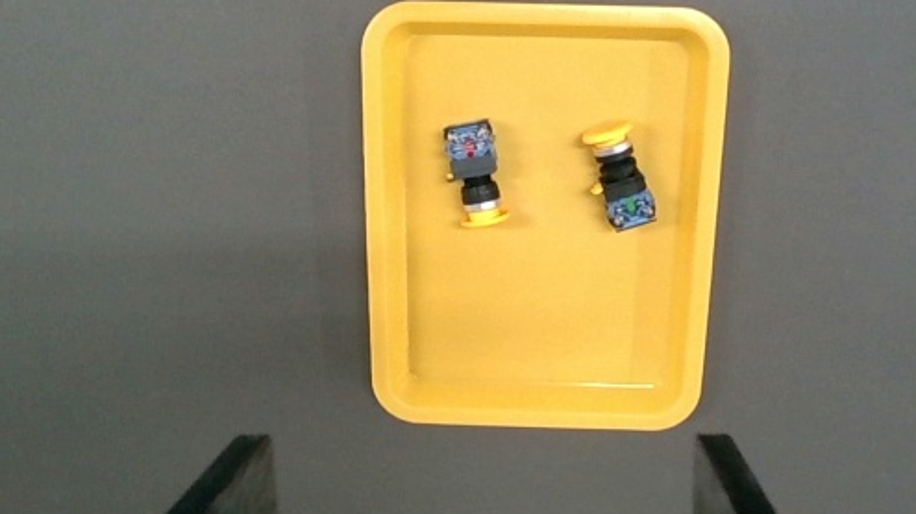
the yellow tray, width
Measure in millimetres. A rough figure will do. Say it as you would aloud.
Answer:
Two hundred sixty-one millimetres.
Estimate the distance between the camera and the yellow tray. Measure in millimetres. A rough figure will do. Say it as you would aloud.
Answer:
Five hundred eighty-seven millimetres.
